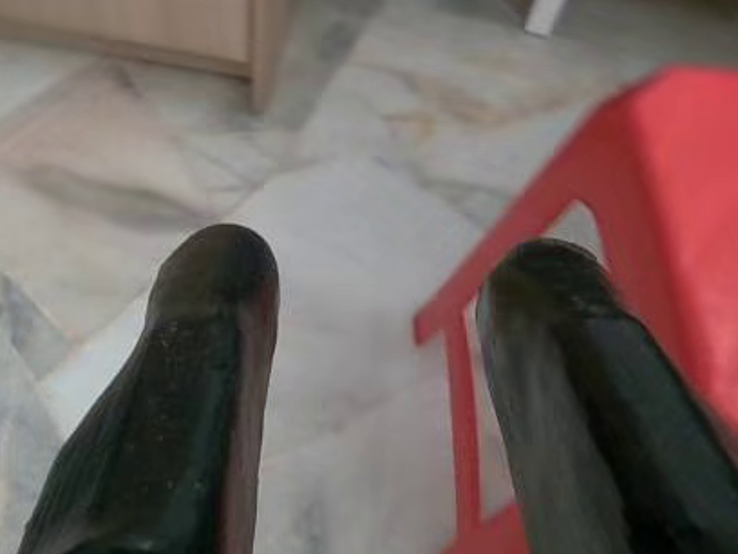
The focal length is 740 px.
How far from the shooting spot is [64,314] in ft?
2.526

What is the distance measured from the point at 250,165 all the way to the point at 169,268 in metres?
0.818

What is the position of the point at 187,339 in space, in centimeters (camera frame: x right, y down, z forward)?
(-1.7, 0.6, 7.0)

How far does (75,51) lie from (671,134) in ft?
2.580

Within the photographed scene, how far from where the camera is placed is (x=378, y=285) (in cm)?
83.8

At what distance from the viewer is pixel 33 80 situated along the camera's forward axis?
0.903 meters

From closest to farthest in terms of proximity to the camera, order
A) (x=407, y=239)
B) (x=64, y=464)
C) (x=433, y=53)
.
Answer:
(x=64, y=464), (x=407, y=239), (x=433, y=53)

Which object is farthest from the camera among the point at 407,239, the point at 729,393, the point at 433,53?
the point at 433,53

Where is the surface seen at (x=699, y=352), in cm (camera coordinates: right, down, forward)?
(15.5, 3.5, 35.5)

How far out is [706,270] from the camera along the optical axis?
0.375m

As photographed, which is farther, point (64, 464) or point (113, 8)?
point (113, 8)

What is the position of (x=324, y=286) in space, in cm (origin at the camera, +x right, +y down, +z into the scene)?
(-4.9, 1.1, 82.7)

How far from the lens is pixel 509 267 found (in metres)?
0.099

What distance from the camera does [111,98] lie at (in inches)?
35.71

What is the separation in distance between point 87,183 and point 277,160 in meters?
0.228

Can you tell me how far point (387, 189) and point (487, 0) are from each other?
1.283 ft

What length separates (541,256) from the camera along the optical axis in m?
0.097

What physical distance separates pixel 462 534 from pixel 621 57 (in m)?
0.758

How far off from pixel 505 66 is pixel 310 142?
0.314m

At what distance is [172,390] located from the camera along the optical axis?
6.4 centimetres

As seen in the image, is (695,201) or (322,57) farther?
(322,57)

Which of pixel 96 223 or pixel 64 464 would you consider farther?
pixel 96 223

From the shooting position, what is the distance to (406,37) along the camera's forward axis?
1031 millimetres
